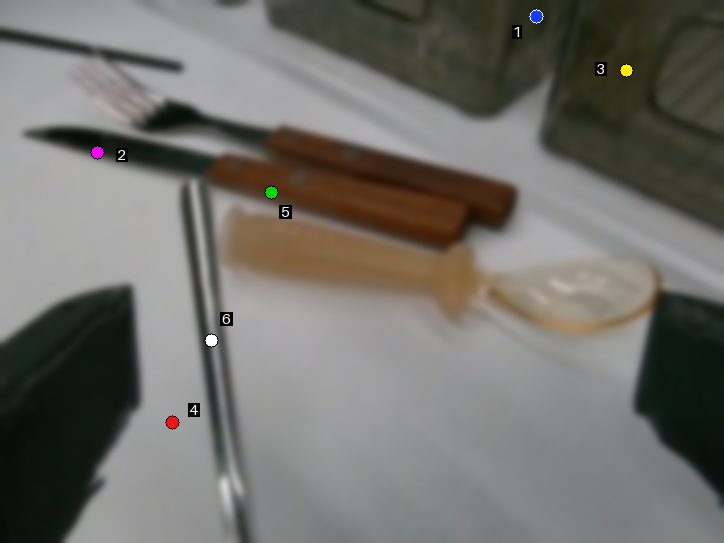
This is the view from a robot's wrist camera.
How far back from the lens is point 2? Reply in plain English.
The camera sees point 2 at a depth of 22.1 cm.
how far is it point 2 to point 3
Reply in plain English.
The 3D distance between point 2 and point 3 comes to 20.0 cm.
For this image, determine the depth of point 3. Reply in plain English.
The estimated depth of point 3 from the camera is 17.0 cm.
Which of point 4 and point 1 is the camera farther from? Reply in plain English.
Between point 4 and point 1, the object deeper in the scene is point 1.
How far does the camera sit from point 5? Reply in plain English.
The depth of point 5 is 19.1 cm.
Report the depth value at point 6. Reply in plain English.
From the viewpoint of this photo, point 6 is 16.1 cm away.
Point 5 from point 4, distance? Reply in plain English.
As the crow flies, point 5 to point 4 is 8.6 cm.
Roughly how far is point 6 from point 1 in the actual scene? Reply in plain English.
Measured in 3D, the distance from point 6 to point 1 is 16.9 cm.
